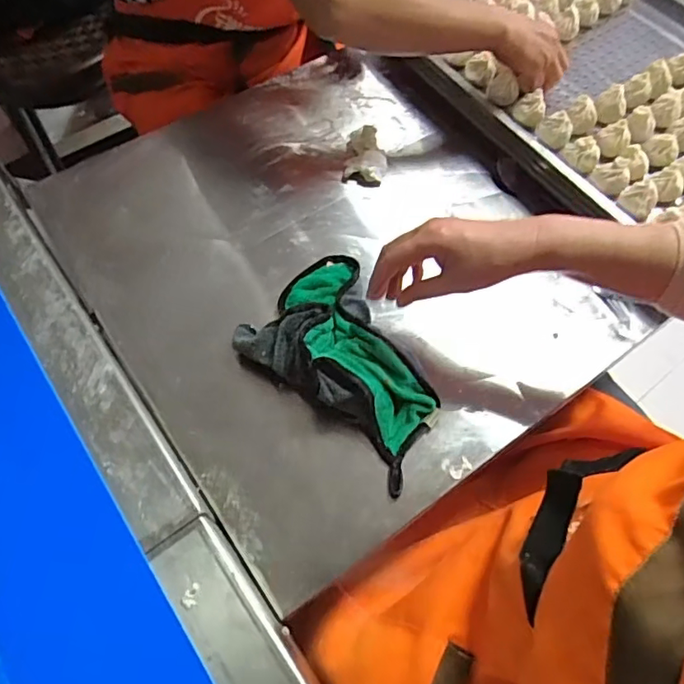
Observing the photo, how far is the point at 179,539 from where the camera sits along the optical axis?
1.476 feet

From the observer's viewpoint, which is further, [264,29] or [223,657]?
[264,29]

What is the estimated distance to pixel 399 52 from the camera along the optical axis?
0.64 metres

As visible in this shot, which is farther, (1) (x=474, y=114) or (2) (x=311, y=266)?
(1) (x=474, y=114)

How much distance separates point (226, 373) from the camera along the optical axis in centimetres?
57.9

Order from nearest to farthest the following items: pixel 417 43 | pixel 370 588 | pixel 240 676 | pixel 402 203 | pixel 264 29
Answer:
pixel 240 676
pixel 370 588
pixel 417 43
pixel 402 203
pixel 264 29

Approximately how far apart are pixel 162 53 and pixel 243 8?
5.47 inches

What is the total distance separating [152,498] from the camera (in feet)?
1.53

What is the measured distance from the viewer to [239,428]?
545 millimetres

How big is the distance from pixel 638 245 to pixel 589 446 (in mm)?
237

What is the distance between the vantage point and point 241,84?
841 mm

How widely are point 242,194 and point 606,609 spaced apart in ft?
1.93

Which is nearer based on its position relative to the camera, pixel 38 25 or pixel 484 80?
pixel 484 80

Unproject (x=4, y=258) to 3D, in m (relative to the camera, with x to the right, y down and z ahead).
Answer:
(-0.360, -0.089, 0.593)

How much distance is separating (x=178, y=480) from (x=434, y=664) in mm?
263

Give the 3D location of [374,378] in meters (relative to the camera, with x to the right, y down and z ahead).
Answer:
(0.031, 0.035, 0.531)

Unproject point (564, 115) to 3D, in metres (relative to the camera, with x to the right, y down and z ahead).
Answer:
(0.267, -0.271, 0.666)

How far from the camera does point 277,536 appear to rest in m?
0.50

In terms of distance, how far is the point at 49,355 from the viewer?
0.53m

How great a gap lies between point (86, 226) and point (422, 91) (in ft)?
1.58

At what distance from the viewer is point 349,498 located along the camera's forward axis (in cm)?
51.4

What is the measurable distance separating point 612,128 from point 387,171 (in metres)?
0.27

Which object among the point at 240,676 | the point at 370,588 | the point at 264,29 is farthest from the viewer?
the point at 264,29
